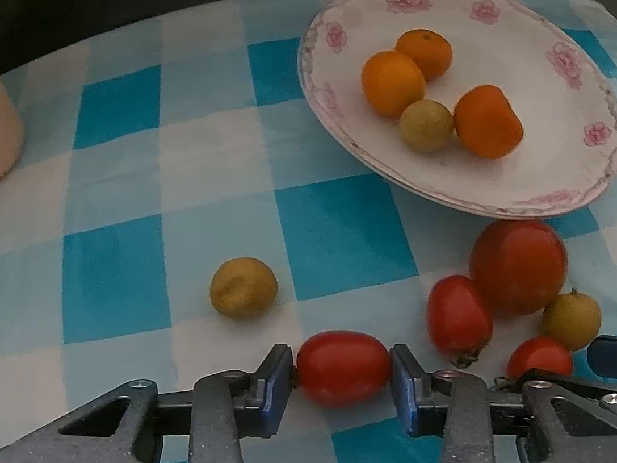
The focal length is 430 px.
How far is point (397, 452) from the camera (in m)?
0.16
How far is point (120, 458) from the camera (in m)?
0.06
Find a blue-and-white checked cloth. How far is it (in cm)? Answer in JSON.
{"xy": [176, 151], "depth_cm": 20.7}
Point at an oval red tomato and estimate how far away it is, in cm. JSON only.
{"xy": [343, 367], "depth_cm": 13.8}
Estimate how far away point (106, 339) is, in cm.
16.5
